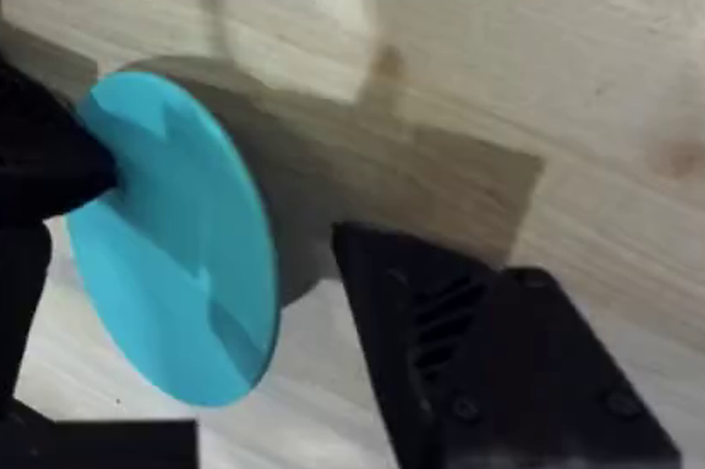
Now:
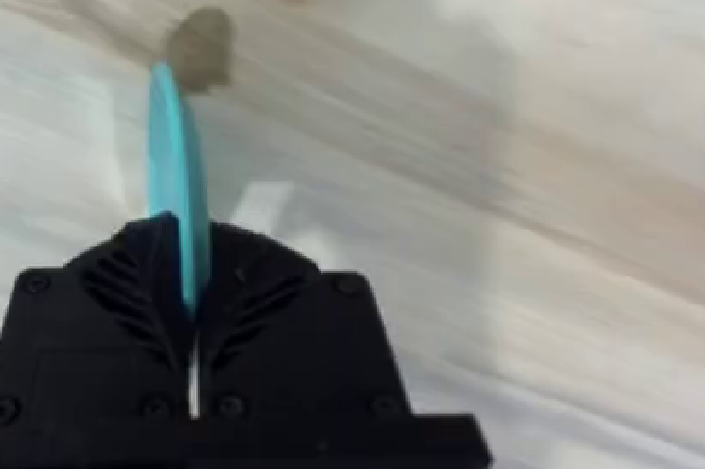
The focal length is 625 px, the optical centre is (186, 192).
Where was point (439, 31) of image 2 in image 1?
out of view
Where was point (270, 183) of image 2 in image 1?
hidden
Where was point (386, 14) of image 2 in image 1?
out of view
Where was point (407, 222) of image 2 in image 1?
out of view
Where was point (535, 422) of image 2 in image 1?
out of view
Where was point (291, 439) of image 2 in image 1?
on the gripper
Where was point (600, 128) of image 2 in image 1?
out of view
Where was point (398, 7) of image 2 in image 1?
out of view
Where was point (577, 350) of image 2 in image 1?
out of view
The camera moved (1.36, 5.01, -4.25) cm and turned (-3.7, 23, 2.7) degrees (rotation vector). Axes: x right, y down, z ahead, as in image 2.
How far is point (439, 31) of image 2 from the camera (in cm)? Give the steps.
Match in image 1: out of view, so can't triangulate
Estimated depth ≈ 22.6 cm
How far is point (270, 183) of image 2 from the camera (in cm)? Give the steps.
Match in image 1: hidden, so can't triangulate
Estimated depth ≈ 27.6 cm
